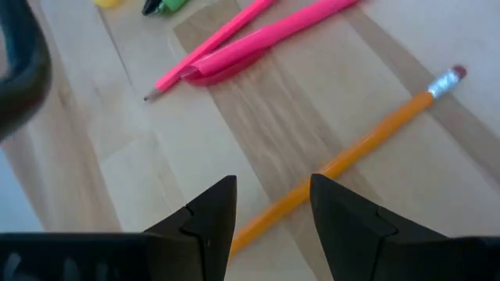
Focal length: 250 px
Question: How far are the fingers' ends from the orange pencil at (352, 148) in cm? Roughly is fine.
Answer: About 5cm

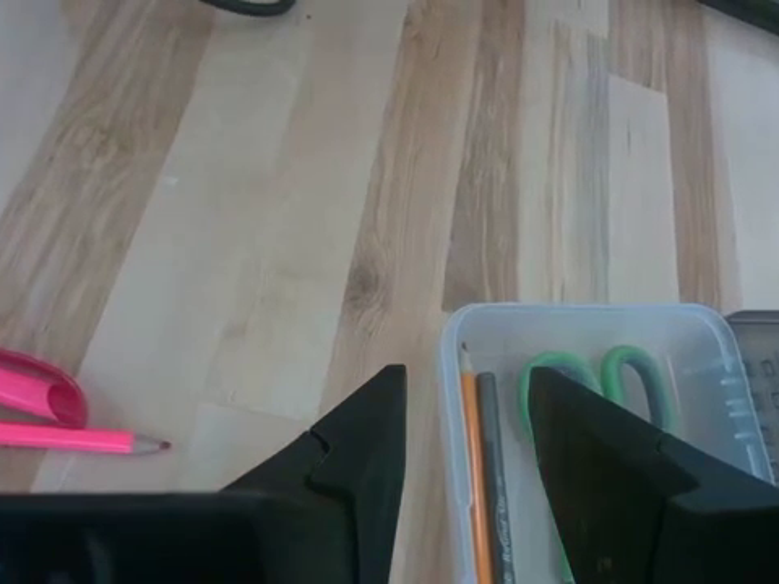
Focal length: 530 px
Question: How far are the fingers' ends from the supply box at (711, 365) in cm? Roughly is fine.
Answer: About 17cm

